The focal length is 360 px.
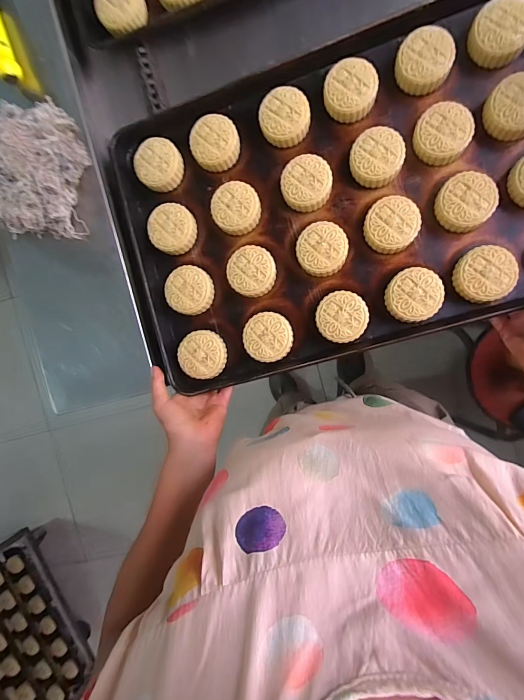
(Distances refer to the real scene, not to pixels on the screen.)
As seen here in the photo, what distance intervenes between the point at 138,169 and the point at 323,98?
274 mm

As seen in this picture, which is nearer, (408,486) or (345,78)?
(408,486)

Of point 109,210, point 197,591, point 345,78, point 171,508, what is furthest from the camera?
point 109,210

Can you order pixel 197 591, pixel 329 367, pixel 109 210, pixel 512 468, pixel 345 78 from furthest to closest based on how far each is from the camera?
pixel 329 367 → pixel 109 210 → pixel 345 78 → pixel 512 468 → pixel 197 591

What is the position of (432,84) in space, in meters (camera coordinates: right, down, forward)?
(0.216, -0.335, 0.459)

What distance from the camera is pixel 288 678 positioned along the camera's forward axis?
0.176 metres

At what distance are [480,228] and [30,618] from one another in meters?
1.880

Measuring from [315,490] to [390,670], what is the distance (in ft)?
0.378

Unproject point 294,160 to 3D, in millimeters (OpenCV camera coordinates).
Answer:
(43, -251, 482)

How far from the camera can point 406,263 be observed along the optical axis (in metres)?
0.482

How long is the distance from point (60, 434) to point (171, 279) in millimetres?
1417

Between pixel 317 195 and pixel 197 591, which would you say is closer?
pixel 197 591

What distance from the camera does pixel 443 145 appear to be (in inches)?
17.59

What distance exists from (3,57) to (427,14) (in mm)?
572

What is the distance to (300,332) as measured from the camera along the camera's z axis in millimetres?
504

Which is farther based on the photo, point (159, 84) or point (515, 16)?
point (159, 84)

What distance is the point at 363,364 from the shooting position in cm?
134.0

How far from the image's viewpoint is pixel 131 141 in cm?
52.2

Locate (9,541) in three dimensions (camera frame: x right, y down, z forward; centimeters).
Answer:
(-98.5, 74.8, 140.7)

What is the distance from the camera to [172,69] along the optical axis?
0.542 m

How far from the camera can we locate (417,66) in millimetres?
453

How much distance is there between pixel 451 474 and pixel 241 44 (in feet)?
2.036

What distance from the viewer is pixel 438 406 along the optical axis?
2.164 ft
